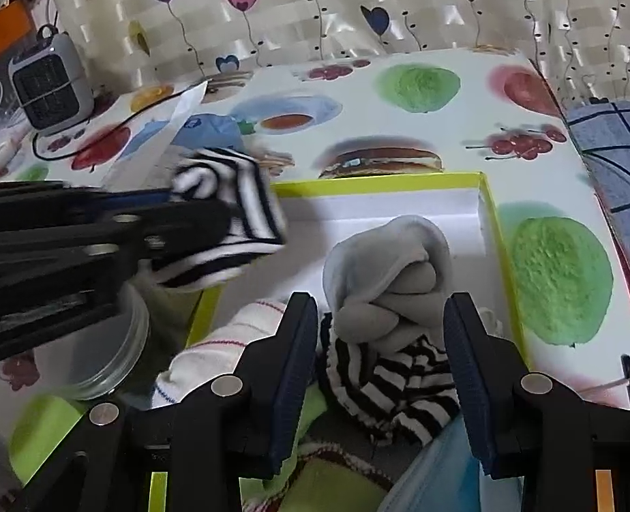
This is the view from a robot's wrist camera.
How long would a straight line from point (251, 335) to point (31, 293) be, in cm?
Answer:
10.2
Please report the distance between the lens and point (31, 293). In cm, please.
Answer:
8.1
How far is point (251, 335) from where the picture was taken, in cm?
Answer:
17.2
Taking depth into account, what's the distance between point (243, 111) and point (540, 252), in cm?
Answer:
31.9
How far away from the viewer does point (460, 11) sit, in cm?
Answer:
49.0
Please tell me the depth of point (137, 112) as seen from the camera. In cm, please.
Answer:
46.9
What's the range from the camera to point (243, 111), in cm?
Answer:
41.3
